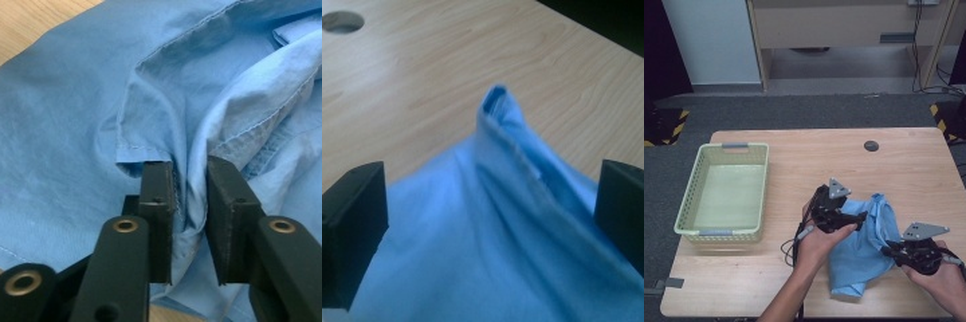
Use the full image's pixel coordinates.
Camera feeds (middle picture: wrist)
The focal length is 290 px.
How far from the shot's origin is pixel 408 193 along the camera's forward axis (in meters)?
0.202

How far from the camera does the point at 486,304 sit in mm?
171

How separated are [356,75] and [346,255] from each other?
244 mm

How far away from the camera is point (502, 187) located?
0.686ft

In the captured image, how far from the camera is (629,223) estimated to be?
0.285 feet

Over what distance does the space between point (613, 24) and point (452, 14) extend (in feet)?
0.750

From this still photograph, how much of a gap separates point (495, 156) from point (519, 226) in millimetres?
53

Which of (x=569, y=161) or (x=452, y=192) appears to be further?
(x=569, y=161)

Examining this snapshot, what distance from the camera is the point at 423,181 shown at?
21.0 centimetres

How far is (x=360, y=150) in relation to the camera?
221 mm

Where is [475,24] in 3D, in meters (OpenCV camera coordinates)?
(-0.010, -0.168, 0.357)

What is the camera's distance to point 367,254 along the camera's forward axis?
0.079 m

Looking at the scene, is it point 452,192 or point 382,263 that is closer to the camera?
point 382,263

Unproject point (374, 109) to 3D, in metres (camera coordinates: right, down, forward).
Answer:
(-0.095, -0.045, 0.248)

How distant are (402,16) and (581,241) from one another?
0.317 meters

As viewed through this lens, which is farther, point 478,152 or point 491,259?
point 478,152

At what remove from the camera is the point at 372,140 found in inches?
9.00
